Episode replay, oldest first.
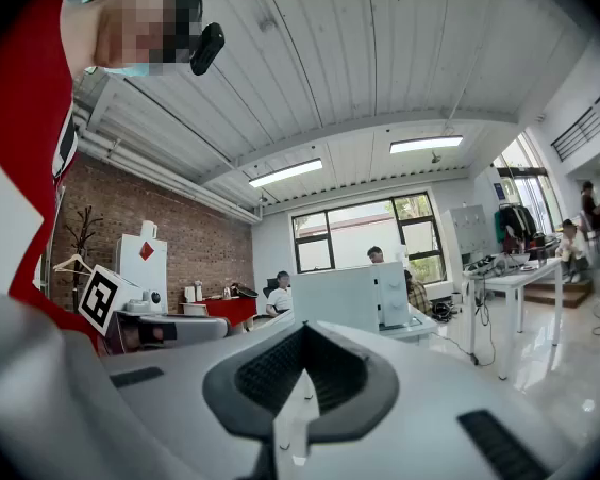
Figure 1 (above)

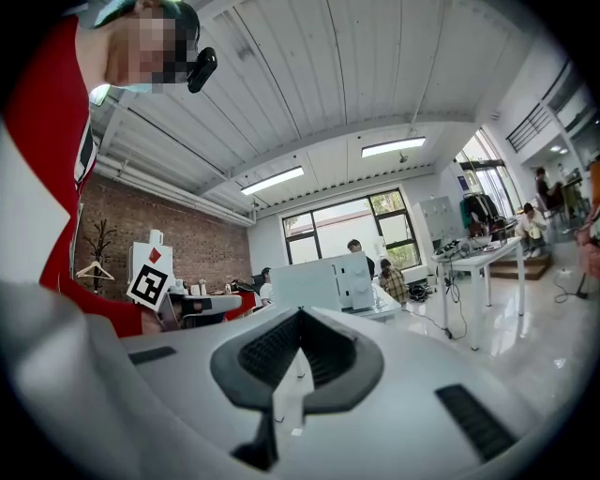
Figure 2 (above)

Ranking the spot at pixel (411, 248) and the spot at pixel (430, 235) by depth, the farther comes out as the spot at pixel (411, 248).
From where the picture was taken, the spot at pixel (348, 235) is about 3.6 meters away.
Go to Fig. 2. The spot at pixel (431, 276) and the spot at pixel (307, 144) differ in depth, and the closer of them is the spot at pixel (307, 144).
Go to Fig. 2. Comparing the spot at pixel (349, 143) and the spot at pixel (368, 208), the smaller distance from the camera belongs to the spot at pixel (349, 143).
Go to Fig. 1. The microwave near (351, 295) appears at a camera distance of 0.6 meters.
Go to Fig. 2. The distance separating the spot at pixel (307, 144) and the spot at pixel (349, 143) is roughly 0.8 meters.
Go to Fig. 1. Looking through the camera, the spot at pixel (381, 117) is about 1.7 meters away.
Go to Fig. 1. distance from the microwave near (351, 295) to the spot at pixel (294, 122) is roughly 2.1 meters
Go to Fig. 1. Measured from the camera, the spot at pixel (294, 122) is 1.8 meters away.
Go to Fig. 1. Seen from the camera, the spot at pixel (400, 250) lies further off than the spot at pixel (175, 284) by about 0.9 meters.
